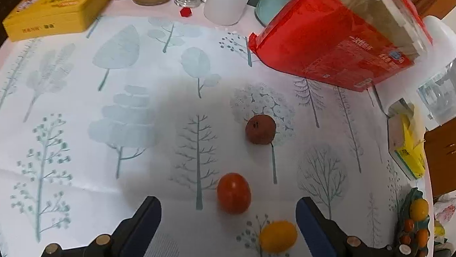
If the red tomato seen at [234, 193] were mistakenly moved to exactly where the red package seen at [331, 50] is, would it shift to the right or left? right
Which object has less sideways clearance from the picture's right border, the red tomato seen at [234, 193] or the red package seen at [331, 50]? the red package
